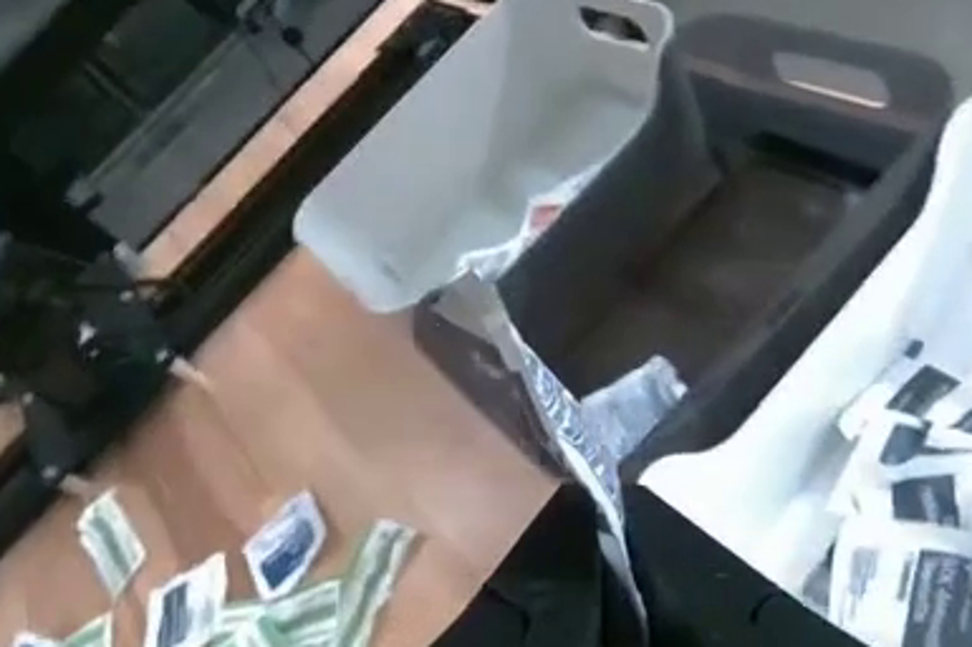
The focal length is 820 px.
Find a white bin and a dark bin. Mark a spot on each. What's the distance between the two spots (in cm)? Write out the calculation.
White bin: at (523, 109), depth ≈ 48.9 cm
Dark bin: at (735, 221), depth ≈ 39.4 cm
Offset in the image plane ≈ 13.3 cm
Depth offset = 48.9 - 39.4 = 9.5 cm
Total distance = sqrt(offset in the image plane^2 + depth offset^2) = sqrt(13.3^2 + 9.5^2) = 16.3 cm
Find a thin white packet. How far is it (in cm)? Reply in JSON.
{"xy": [915, 600], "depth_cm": 24.1}
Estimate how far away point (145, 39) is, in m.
3.148
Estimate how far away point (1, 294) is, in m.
0.488
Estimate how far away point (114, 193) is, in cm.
311.0
